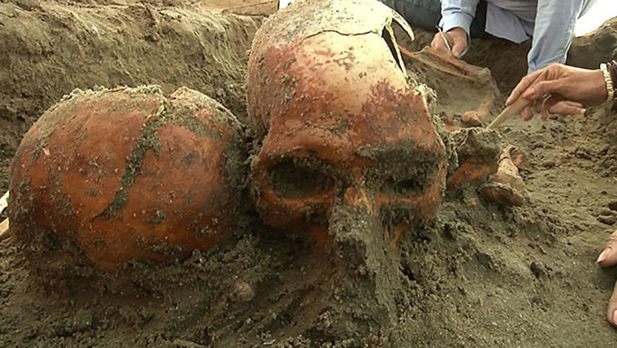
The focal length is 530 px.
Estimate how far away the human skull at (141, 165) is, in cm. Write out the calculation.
Endpoints: (10, 174), (242, 174)
True span ≈ 13.6 cm
Span in the image = 242 - 10 = 232 px
Depth = focal length × true span / span in the image = 530 × 13.6 / 232 = 31.1 cm
